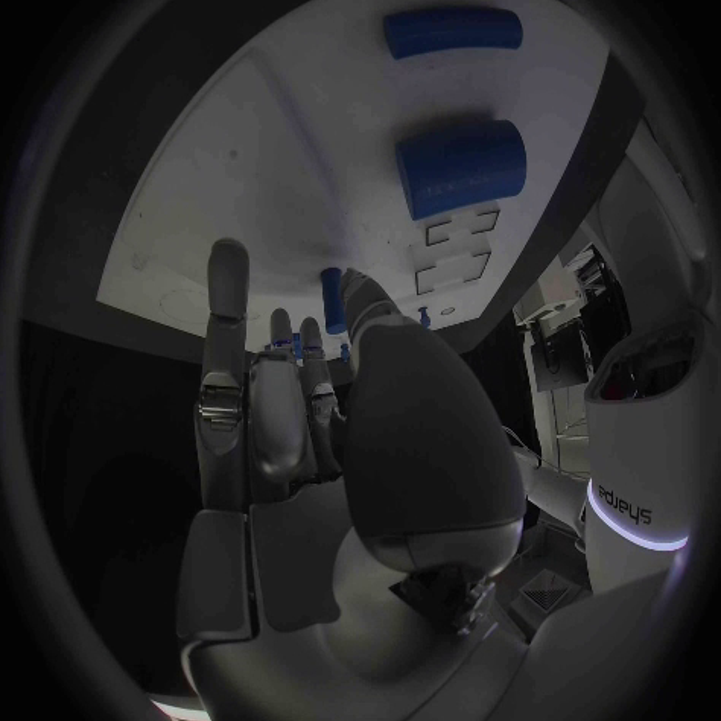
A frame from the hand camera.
Measured from the camera, the point at <457, 168> is 0.067 m away.
The picture puts the point at <473, 295> at a depth of 0.258 m.
As the crow flies, the point at <498, 390> to the point at <367, 247> is 1.416 m.
Along the camera's viewing axis, the point at <367, 247> is 0.144 m out.
